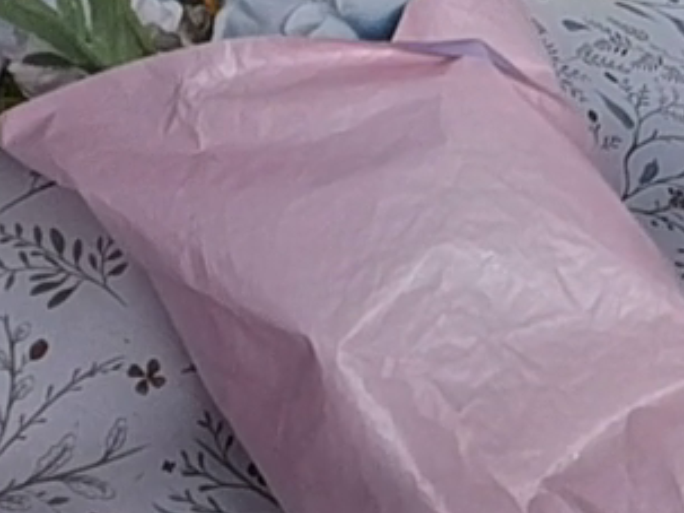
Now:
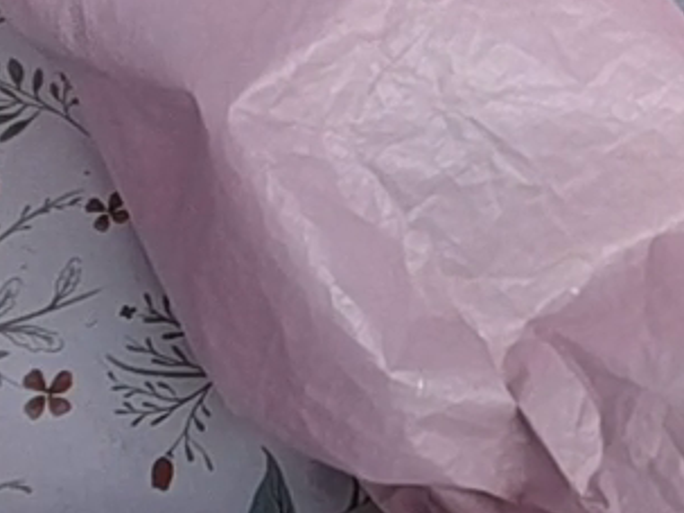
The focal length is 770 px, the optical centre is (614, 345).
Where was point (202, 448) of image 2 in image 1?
out of view
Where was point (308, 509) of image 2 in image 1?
out of view
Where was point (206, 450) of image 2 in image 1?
out of view
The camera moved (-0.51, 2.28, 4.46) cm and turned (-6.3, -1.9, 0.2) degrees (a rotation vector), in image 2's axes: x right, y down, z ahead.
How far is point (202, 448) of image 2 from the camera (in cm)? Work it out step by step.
Match in image 1: out of view, so can't triangulate
Estimated depth ≈ 16.9 cm
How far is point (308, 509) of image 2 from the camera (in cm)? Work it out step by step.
Match in image 1: out of view, so can't triangulate
Estimated depth ≈ 17.7 cm
